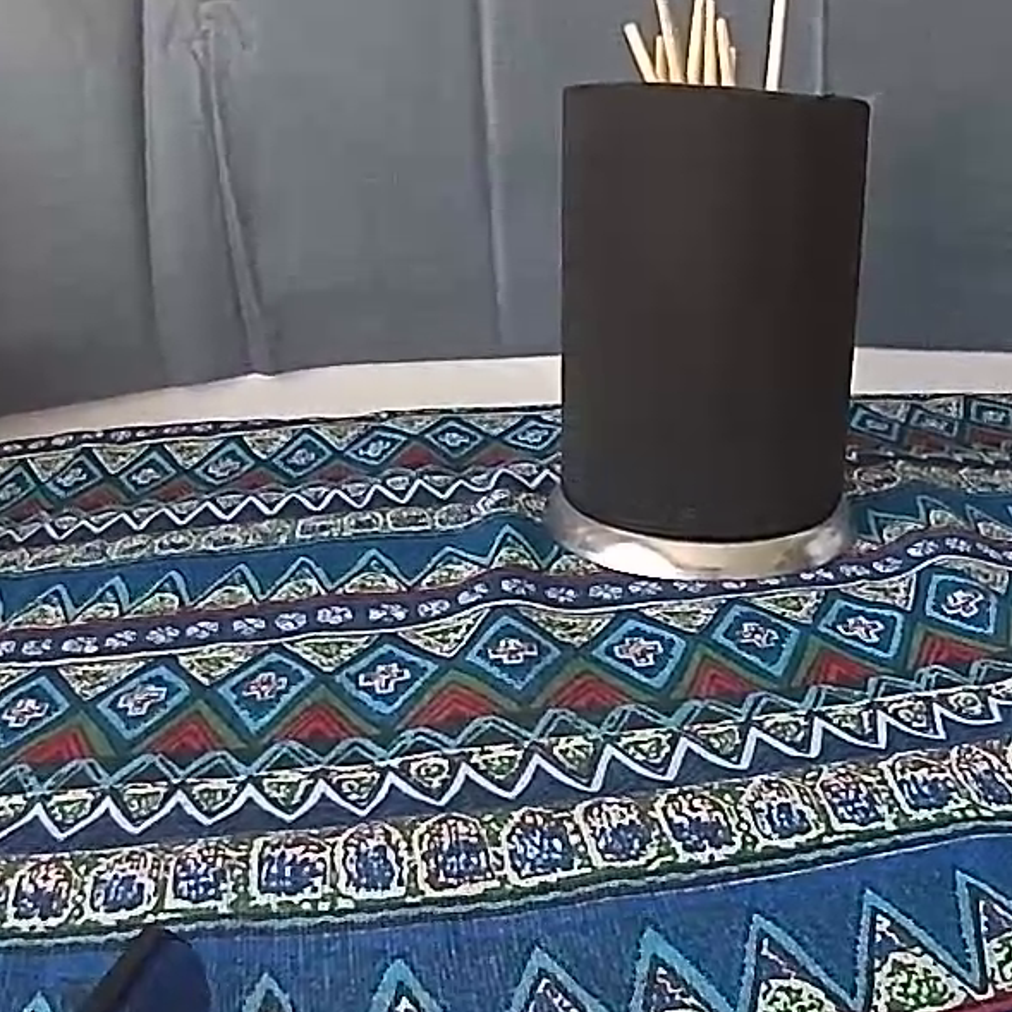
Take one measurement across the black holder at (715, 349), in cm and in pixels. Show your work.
True span ≈ 10.3 cm
Edges: (561, 273), (860, 281)
Span in pixels = sqrt((860 - 561)^2 + (281 - 273)^2) = 299 px
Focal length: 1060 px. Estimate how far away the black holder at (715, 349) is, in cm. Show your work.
Distance from the camera = focal length * true span / span in pixels = 1060 * 10.3 / 299 = 36.5 cm
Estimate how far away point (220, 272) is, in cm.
56.6
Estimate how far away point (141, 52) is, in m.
0.497
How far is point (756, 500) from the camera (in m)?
0.359
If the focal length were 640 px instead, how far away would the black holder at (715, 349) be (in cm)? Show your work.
Distance from the camera = focal length * true span / span in pixels = 640 * 10.3 / 299 = 22.0 cm
